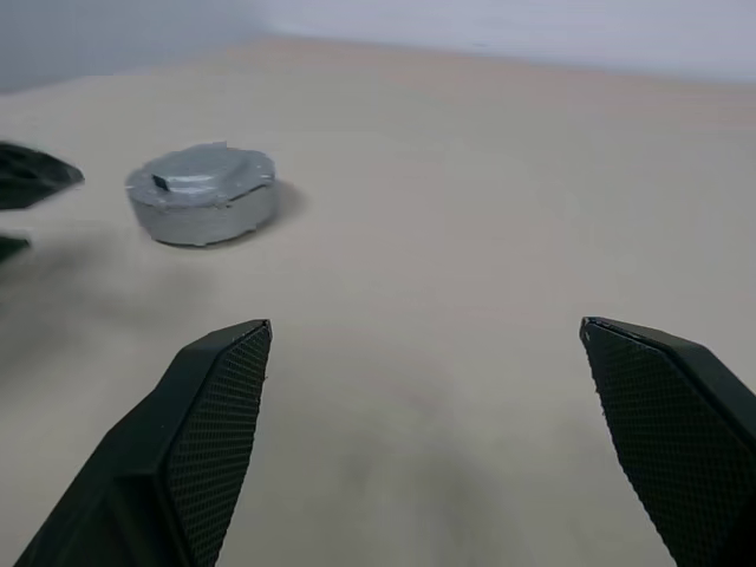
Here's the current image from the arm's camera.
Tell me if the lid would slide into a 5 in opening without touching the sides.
Yes.
